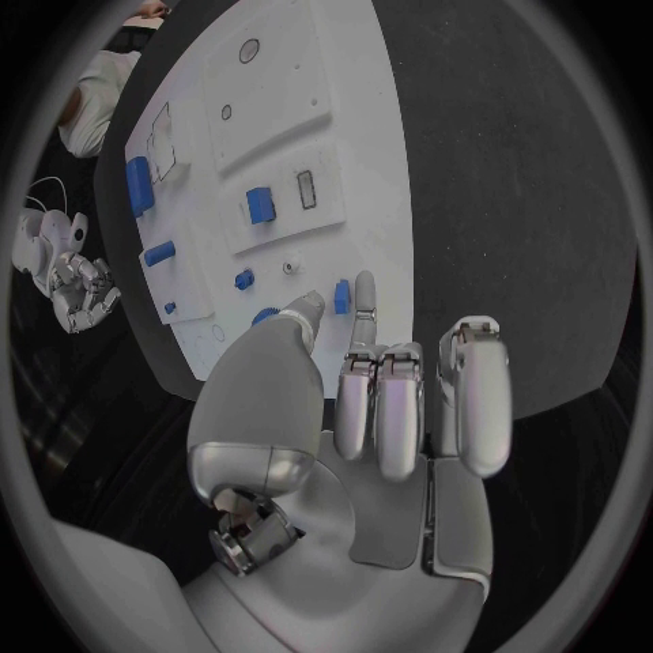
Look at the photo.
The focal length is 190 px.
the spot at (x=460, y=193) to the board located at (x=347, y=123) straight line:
9.7 centimeters.
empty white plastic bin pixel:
No empty white plastic bin in view.
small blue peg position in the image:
(x=342, y=293)
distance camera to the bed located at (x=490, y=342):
Bed not visible.
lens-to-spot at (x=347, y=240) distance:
14.2 centimeters.
